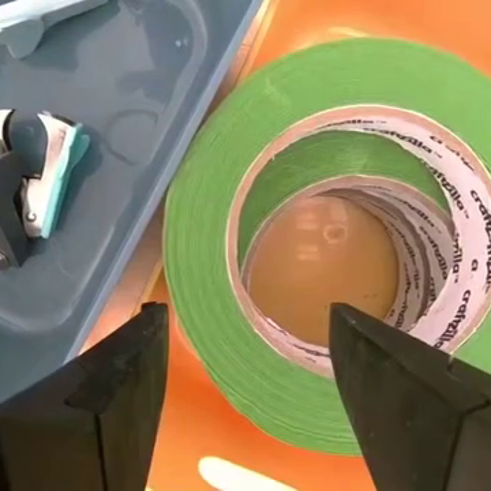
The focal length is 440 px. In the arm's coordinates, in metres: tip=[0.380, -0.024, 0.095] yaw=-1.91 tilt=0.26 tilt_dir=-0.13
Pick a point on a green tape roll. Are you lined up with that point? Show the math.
Green tape roll: at (362, 109)
Where the gripper would land: (250, 302)
Gap right in the picture ≈ 0.033 m
Gap up in the picture ≈ 0.058 m
Picture right, in the arm's axes = (cos(yaw), sin(yaw)) = (cos(-1.91), sin(-1.91)) = (-0.333, -0.943)
Picture up, in the arm's axes = (-sin(yaw), cos(yaw)) = (0.943, -0.333)
Move = gap right × picture right + gap up × picture up = 0.033 × (-0.333, -0.943) + 0.058 × (0.943, -0.333) = (0.044, -0.050) m
Target = tip + move = (0.380, -0.024) + (0.044, -0.050) = (0.424, -0.074) m
Distance to move = √(0.044² + (-0.050)²) = 0.067 m
Lined up (within 0.02 m)? 0.067 ≥ 0.02, so no
